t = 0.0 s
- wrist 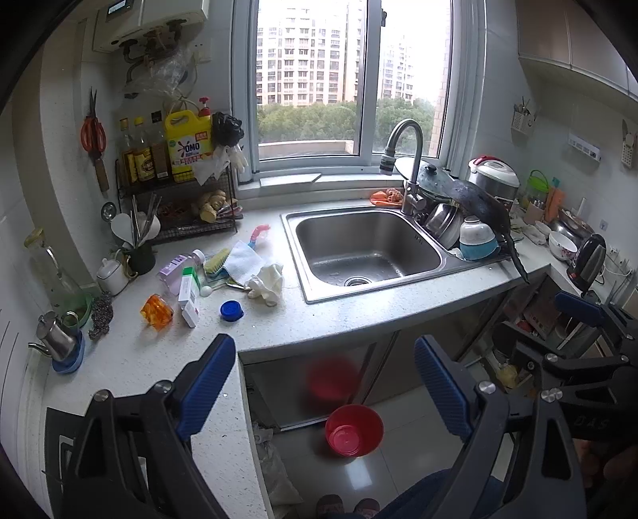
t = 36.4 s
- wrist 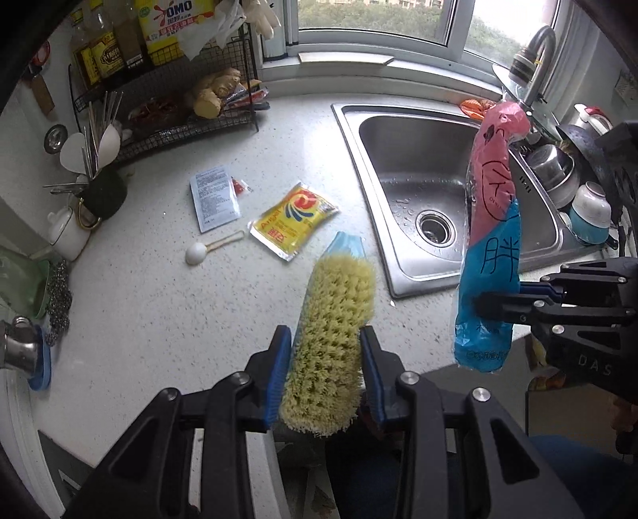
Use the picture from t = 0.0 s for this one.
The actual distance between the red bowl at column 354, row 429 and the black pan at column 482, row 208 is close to 94.5cm.
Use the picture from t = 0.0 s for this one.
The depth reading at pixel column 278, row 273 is 45.8cm.
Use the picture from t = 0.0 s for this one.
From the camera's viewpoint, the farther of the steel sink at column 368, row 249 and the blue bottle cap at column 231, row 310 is the steel sink.
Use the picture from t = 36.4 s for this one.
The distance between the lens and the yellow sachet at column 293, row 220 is 27.2cm.
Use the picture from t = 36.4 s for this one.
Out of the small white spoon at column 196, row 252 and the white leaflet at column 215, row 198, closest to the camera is the small white spoon.
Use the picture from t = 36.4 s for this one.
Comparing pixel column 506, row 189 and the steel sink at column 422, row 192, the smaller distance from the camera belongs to pixel column 506, row 189.
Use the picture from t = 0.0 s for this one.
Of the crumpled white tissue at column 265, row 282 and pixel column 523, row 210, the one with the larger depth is pixel column 523, row 210.
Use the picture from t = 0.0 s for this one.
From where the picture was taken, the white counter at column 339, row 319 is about 43.9cm away.
